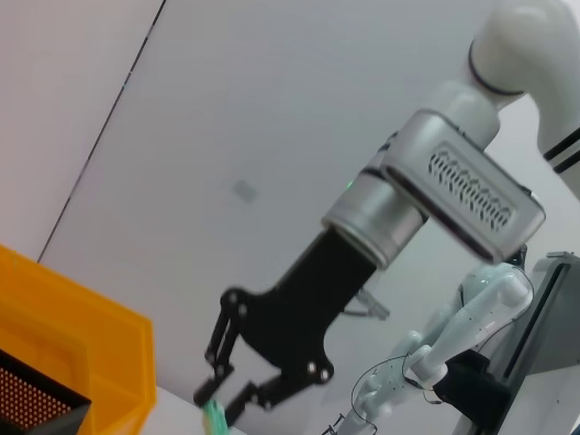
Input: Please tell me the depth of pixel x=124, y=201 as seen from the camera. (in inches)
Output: ~33.6 inches
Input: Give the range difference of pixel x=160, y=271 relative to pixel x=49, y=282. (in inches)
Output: ~11.2 inches
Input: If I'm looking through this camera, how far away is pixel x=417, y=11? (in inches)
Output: ~32.5 inches
